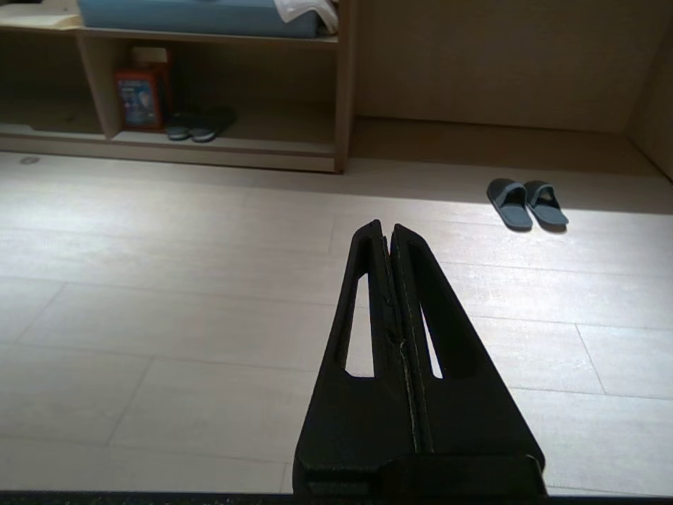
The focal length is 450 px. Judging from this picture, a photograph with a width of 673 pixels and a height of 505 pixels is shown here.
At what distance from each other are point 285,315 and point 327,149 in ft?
2.412

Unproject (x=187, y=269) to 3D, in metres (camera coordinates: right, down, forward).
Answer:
(-0.378, 0.043, 1.166)

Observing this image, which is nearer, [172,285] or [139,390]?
[139,390]

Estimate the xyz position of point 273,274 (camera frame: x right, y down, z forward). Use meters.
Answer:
(-0.158, 0.056, 1.160)

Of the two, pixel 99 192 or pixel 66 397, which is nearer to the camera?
pixel 66 397

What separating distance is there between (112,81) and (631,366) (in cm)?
174.7

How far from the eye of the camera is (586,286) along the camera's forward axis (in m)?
1.137

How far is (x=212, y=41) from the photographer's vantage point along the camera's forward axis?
1.374m

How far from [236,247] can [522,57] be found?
1378 millimetres

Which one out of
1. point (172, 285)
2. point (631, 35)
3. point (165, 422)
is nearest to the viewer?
point (165, 422)

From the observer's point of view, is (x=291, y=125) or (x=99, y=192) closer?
(x=99, y=192)

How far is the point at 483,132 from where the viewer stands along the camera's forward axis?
1.872 metres

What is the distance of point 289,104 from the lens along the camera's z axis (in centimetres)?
188.4

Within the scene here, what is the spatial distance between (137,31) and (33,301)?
2.785 ft

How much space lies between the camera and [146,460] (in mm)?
767

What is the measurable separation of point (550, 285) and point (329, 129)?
3.172ft

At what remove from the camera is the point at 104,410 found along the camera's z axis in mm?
843

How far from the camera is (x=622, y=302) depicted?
1091 mm

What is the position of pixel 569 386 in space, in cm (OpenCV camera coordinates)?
(47.4, 27.2, 89.5)

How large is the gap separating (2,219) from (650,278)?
5.959ft

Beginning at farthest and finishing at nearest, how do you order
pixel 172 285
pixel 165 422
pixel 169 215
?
pixel 169 215
pixel 172 285
pixel 165 422

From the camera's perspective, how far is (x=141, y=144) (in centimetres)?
159.4

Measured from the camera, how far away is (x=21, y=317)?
1028 millimetres
